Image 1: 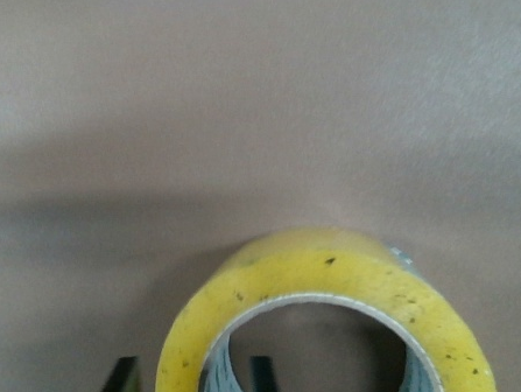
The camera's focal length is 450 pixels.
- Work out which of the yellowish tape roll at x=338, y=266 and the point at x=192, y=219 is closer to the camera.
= yellowish tape roll at x=338, y=266
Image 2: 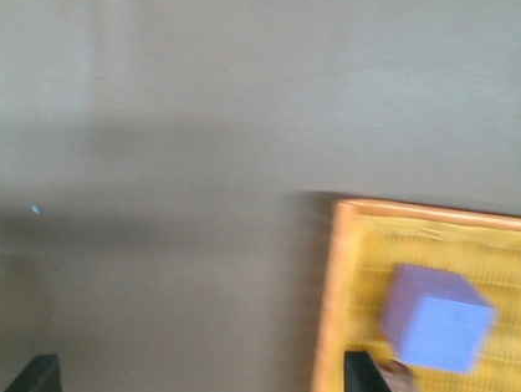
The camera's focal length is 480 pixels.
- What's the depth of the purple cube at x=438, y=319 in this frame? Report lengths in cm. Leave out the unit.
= 38.3
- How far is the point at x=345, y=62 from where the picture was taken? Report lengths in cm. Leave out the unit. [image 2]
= 42.1
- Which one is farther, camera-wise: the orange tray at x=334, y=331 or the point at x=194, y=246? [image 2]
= point at x=194, y=246
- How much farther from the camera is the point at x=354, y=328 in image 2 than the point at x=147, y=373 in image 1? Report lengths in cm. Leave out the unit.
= 24.3
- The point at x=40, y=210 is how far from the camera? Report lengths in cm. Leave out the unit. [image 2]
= 44.5
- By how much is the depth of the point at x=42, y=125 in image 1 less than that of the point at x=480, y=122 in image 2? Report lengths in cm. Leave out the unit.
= 22.8
